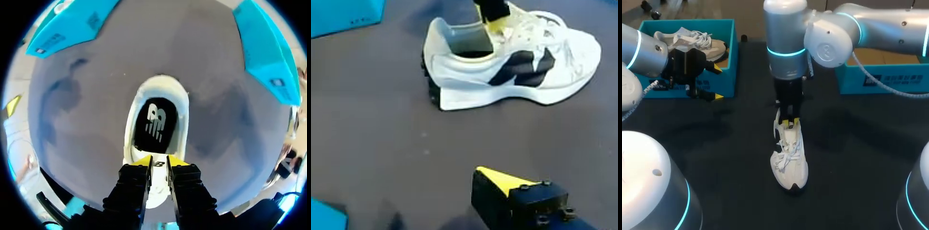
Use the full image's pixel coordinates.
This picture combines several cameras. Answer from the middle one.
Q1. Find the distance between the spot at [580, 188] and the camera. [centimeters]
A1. 27.2cm

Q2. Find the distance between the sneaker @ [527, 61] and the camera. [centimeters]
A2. 29.2cm

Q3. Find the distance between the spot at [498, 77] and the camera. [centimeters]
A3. 30.0cm

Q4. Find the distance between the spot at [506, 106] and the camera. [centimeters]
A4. 34.3cm

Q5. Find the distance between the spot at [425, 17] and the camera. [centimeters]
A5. 47.8cm

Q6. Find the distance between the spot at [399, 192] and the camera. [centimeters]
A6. 27.7cm

